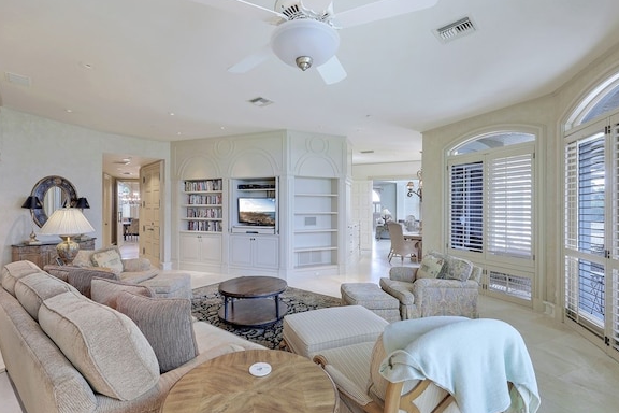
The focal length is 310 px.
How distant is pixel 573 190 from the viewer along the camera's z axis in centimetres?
370

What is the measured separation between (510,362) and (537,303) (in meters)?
3.71

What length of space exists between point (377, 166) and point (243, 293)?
290 inches

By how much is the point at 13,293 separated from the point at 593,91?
211 inches

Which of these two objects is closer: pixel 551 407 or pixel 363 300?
pixel 551 407

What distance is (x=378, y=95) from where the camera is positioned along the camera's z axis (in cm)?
405

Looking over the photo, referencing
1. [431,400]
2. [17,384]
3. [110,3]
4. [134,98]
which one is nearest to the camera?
[431,400]

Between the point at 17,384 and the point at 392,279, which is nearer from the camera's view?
the point at 17,384

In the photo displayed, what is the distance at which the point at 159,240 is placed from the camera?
6.94 m

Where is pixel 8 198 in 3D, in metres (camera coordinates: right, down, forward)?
(-4.67, -0.12, 4.55)

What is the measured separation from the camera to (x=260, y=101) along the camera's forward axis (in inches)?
168

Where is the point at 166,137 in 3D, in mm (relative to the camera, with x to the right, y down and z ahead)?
(-3026, -1458, 6330)

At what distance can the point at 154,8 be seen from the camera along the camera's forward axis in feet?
7.30

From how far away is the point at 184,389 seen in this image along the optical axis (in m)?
1.26

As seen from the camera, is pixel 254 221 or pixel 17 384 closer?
pixel 17 384

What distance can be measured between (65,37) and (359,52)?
8.56 feet

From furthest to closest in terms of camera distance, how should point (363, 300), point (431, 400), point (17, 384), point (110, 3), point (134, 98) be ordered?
point (134, 98)
point (363, 300)
point (110, 3)
point (17, 384)
point (431, 400)

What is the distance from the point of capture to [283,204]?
5.96 m

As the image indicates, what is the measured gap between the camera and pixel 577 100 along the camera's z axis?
11.6 ft

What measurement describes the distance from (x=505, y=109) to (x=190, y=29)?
4.35 metres

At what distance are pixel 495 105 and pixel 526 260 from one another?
2.22 metres

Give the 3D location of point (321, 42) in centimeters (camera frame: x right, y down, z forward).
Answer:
(7, -93, 175)

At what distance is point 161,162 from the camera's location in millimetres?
6888
